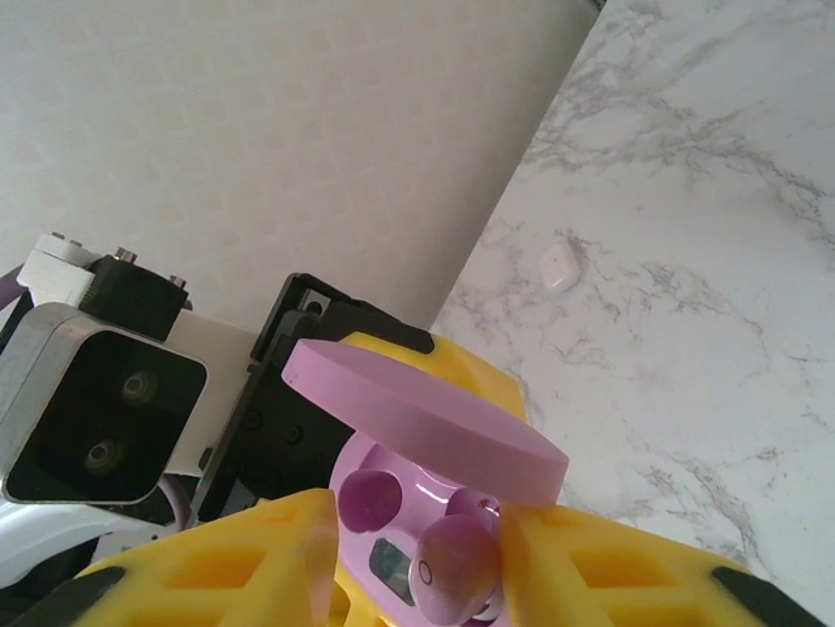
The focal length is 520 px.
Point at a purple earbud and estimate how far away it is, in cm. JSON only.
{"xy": [457, 564], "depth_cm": 8.6}
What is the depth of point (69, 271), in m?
0.13
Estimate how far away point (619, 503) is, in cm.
43.2
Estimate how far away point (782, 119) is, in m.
0.43
